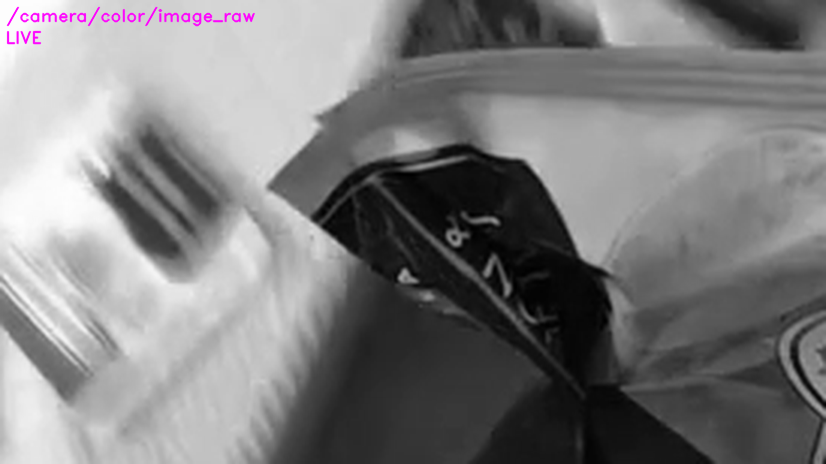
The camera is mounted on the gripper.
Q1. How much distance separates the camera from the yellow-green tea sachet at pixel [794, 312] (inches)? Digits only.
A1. 3.8

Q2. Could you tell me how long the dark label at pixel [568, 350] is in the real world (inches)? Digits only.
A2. 1.2

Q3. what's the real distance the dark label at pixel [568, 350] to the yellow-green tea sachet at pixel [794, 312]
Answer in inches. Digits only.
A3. 1.0

